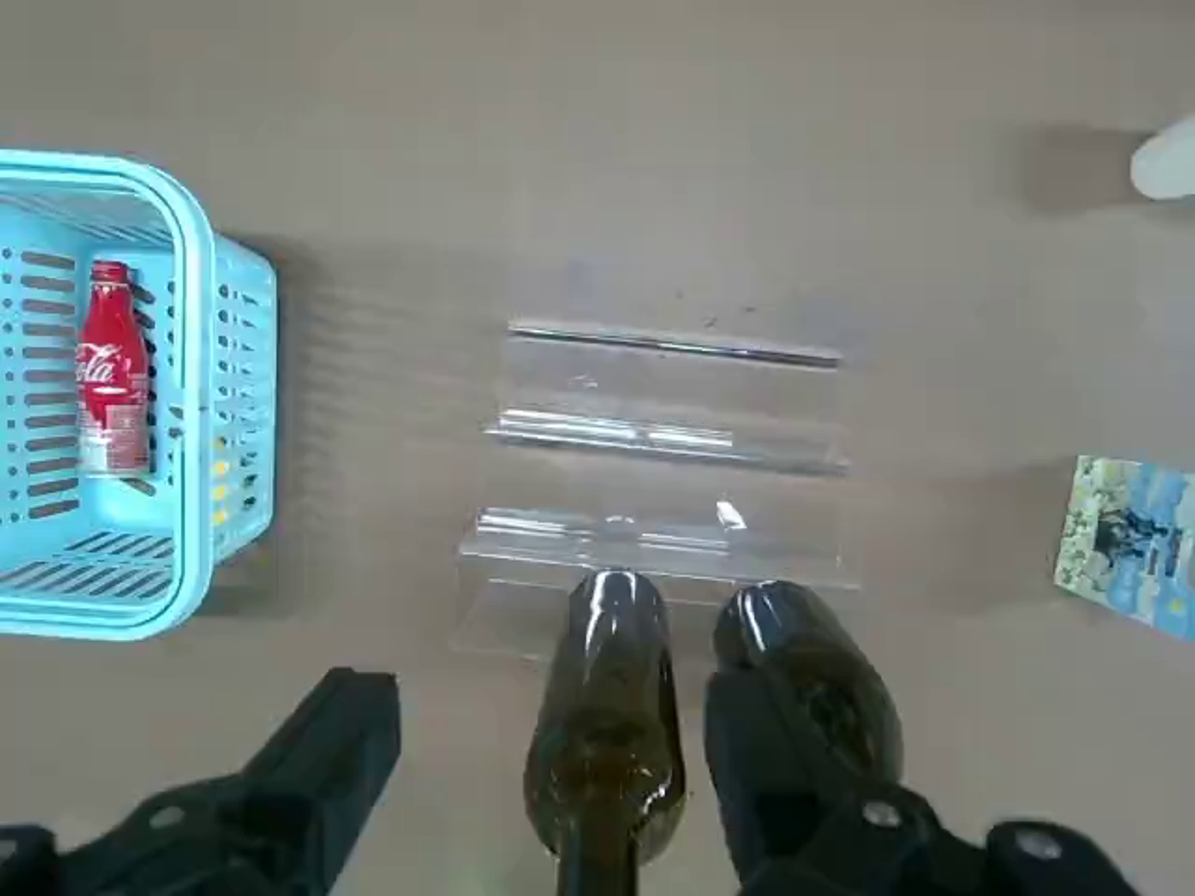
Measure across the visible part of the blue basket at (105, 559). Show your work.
Actual span: about 31.3 cm
Edge pixels: (138, 165), (138, 637)
Apparent span = 637 - 165 = 472 px
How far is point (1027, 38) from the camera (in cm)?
59.5
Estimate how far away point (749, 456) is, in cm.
64.4
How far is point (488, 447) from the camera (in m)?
0.65
